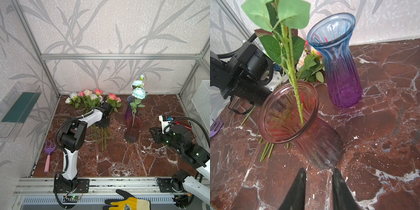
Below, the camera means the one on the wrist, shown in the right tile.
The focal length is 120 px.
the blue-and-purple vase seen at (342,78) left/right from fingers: Right: 6.7 cm.
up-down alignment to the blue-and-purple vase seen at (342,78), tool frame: Up: 1.2 cm.
